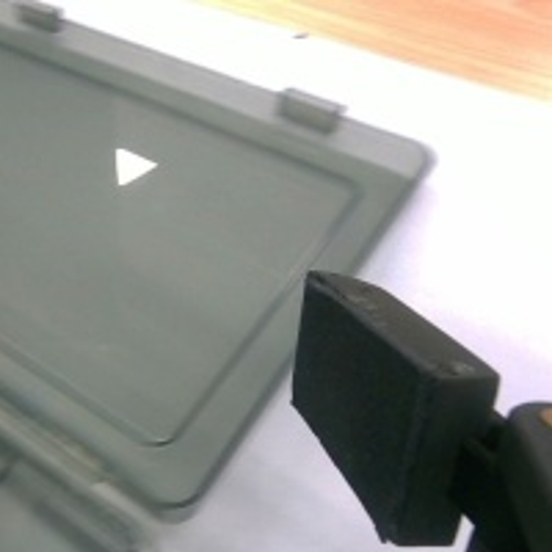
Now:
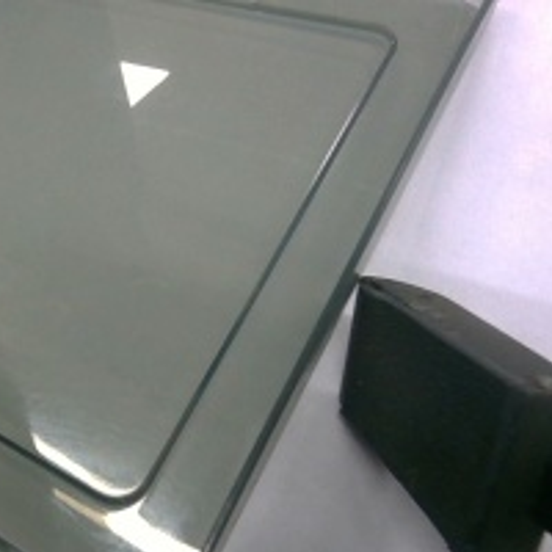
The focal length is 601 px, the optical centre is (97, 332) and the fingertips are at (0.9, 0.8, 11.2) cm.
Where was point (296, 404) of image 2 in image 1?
[264, 411]
